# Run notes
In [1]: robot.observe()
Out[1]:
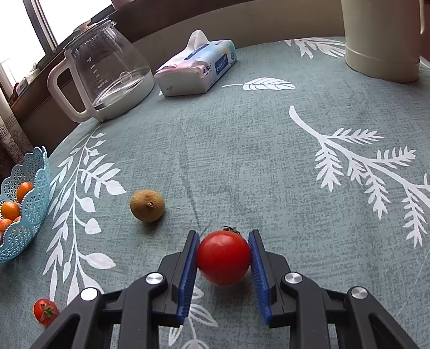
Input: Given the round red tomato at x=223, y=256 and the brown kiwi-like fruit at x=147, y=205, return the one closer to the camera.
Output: The round red tomato
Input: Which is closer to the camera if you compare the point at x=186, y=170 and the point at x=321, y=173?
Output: The point at x=321, y=173
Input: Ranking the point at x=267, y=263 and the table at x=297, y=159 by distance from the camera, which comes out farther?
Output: The table at x=297, y=159
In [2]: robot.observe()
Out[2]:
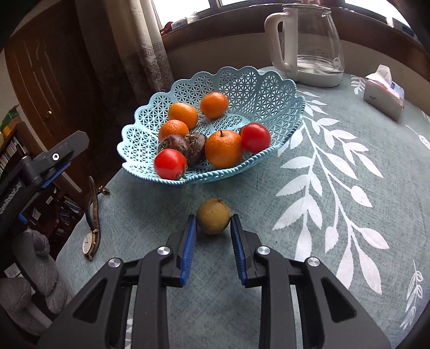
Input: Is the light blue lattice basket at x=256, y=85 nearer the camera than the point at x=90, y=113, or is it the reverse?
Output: The light blue lattice basket at x=256, y=85
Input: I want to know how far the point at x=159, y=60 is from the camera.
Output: 66.6 cm
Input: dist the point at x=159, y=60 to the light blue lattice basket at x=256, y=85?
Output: 74.2 cm
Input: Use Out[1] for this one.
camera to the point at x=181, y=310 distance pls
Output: 6.8 cm
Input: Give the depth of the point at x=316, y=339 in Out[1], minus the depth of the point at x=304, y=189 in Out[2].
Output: -9.3 cm
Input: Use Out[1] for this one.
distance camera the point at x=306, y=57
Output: 30.6 cm
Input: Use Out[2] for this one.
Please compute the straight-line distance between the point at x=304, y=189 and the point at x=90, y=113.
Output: 172.4 cm
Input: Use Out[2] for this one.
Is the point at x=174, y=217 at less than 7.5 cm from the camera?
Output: No
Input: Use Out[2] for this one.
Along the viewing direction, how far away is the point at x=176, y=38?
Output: 61.2 cm
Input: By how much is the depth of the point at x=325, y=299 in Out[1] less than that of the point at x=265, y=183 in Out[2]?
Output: 8.8 cm
